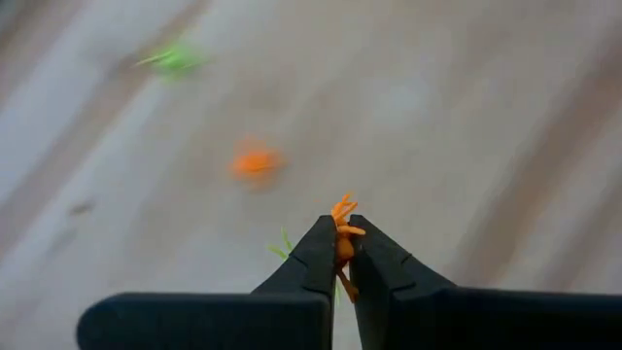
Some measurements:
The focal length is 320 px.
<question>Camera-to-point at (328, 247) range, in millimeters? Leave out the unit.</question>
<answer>79</answer>
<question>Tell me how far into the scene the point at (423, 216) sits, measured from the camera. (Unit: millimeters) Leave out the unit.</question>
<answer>209</answer>
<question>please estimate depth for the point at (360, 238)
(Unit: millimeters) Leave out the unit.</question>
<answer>85</answer>
